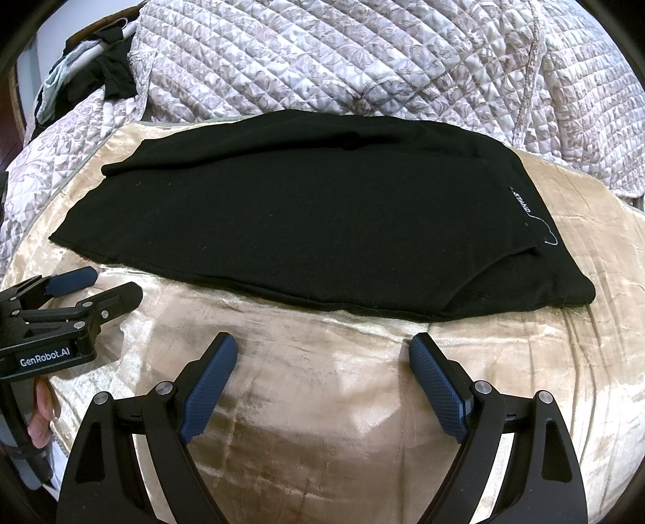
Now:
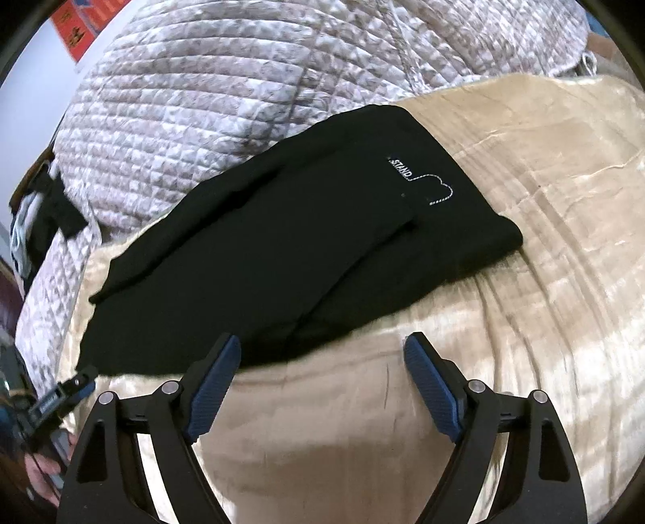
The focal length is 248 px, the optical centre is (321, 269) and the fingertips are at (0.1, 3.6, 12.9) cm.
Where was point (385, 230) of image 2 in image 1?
[520, 246]
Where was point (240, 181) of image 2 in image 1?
[361, 128]
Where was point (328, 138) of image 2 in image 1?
[458, 142]
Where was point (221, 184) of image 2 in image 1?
[333, 120]
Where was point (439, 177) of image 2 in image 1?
[548, 226]
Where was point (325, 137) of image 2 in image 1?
[456, 140]
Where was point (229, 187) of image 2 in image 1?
[348, 127]
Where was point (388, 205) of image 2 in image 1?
[517, 226]
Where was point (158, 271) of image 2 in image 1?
[205, 169]
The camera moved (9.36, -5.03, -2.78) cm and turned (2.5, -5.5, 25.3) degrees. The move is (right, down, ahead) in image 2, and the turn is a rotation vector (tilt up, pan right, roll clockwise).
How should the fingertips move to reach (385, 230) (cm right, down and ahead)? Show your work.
In image 1: (520, 246)
Lens distortion: too large to triangulate
Depth by eye ~ 15.1 cm
Right of the camera ~ 4.0 cm
Down from the camera ~ -2.5 cm
Offset = (right, down, depth) - fingertips = (4.0, -2.5, 15.1) - (0.1, 3.6, 12.9) = (3.9, -6.1, 2.2) cm
Between the fingers? no
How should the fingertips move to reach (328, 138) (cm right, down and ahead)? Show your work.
In image 1: (458, 142)
Lens distortion: too large to triangulate
Depth by eye ~ 24.9 cm
Right of the camera ~ 0.8 cm
Down from the camera ~ -14.7 cm
Offset = (right, down, depth) - fingertips = (0.8, -14.7, 24.9) - (0.1, 3.6, 12.9) = (0.7, -18.3, 12.0) cm
Between the fingers? no
